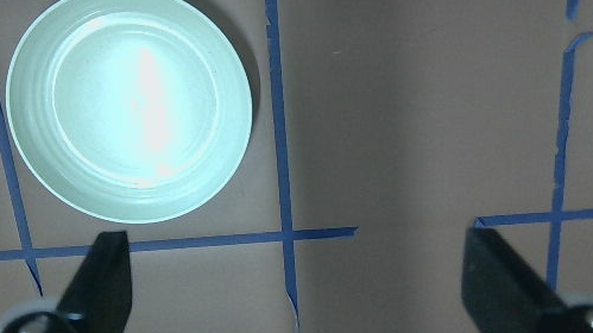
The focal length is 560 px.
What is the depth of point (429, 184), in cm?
48.6
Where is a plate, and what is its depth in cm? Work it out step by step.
Position in the image: (128, 95)
Edges: (6, 104), (251, 104)
Size in pixels = 251 − 6 = 245 px
Actual size ≈ 19.7 cm
Distance = focal length × actual size ÷ size in pixels = 560 × 19.7 ÷ 245 = 45.0 cm
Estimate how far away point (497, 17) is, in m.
0.444
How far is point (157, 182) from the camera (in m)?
0.480
